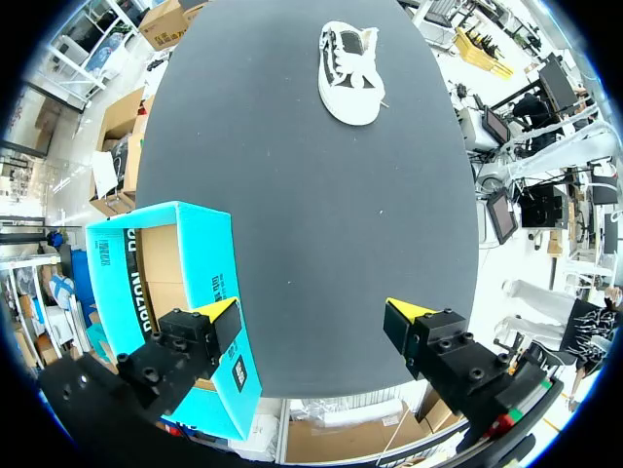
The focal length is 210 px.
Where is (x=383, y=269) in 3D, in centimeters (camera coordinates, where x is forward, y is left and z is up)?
(31.7, -11.3, -6.6)

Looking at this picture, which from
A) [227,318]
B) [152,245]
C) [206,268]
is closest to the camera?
[227,318]

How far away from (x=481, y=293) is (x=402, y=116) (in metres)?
1.54

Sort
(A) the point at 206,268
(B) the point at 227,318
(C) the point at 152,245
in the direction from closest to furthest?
(B) the point at 227,318 → (A) the point at 206,268 → (C) the point at 152,245

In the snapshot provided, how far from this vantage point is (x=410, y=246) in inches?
12.53

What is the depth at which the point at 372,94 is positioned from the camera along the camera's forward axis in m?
0.27

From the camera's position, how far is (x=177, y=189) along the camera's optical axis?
1.009 ft

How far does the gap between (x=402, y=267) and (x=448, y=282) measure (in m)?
0.11

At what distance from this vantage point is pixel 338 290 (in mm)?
316

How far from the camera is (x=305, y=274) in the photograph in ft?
1.03

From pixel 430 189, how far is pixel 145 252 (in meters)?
0.55

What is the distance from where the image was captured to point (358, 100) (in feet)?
0.90

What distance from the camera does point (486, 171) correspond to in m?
0.88

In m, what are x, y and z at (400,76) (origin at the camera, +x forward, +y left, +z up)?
(0.317, -0.183, 0.320)

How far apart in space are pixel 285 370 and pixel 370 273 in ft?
0.78

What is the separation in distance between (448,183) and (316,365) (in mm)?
414

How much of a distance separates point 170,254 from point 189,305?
0.20 m

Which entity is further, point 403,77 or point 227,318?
point 403,77

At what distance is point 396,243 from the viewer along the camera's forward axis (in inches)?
12.50

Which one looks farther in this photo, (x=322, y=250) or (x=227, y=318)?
(x=322, y=250)

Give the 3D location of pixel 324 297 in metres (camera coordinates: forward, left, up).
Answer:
(0.315, -0.018, -0.110)

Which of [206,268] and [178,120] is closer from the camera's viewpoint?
[206,268]

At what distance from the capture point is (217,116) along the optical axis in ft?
1.01
